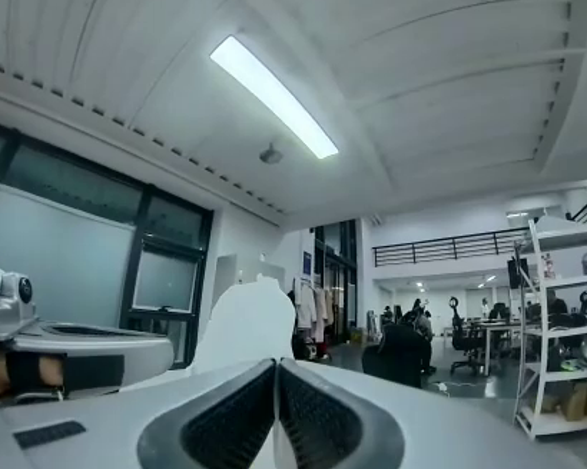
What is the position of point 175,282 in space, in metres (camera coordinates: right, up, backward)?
(-1.467, -0.581, -2.426)

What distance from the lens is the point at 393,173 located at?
2.483 metres

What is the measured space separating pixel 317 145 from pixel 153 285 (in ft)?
7.514

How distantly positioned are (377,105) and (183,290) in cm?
287.6

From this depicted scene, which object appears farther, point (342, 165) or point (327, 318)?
point (327, 318)

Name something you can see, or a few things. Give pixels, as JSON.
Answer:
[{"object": "tissue", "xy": [245, 312]}]

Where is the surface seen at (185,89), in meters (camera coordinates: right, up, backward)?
(-0.858, 1.208, -1.493)

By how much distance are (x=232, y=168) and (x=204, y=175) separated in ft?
1.220

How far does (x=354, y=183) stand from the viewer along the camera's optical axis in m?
2.750

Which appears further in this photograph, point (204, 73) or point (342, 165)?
point (342, 165)

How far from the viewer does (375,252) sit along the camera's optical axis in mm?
5421

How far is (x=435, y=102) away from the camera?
1501 mm

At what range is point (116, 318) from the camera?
5.881ft

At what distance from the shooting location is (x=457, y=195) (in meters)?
2.292

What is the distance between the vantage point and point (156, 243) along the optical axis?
7.505ft

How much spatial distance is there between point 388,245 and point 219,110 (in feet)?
15.984

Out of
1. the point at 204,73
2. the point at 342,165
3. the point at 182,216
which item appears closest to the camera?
the point at 204,73

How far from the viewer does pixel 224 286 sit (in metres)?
2.339
